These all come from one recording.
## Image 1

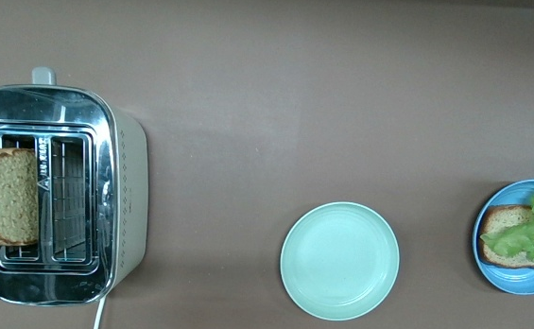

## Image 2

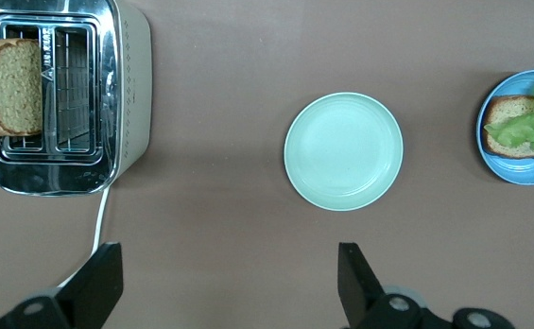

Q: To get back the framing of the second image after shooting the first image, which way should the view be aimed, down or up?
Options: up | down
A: down
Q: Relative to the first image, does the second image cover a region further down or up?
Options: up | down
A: down
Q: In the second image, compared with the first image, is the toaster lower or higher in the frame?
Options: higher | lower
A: higher
